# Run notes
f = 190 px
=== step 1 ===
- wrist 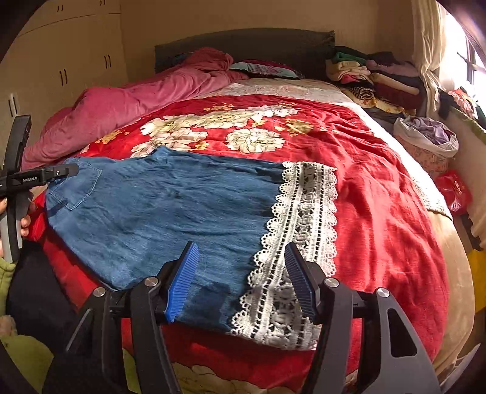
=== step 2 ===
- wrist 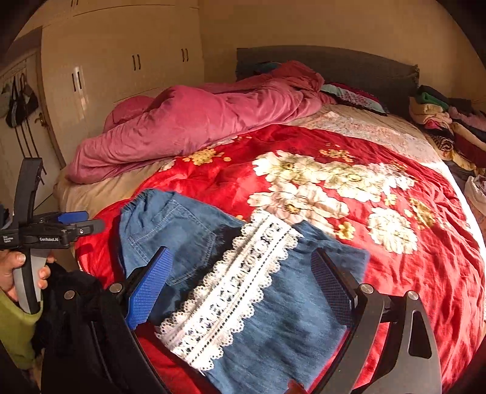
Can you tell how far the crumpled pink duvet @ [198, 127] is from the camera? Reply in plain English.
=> About 0.513 m from the camera.
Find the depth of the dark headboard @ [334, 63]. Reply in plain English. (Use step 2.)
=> I'd say 1.344 m.
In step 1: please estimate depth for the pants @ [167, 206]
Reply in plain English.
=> Somewhere near 0.204 m.
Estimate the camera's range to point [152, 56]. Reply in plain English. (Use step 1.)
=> Roughly 1.812 m.
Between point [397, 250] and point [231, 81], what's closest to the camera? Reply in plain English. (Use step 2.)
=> Point [397, 250] is closer to the camera.
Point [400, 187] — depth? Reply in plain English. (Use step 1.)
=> Around 0.218 m.
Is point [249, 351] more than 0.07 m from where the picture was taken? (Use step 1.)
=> Yep
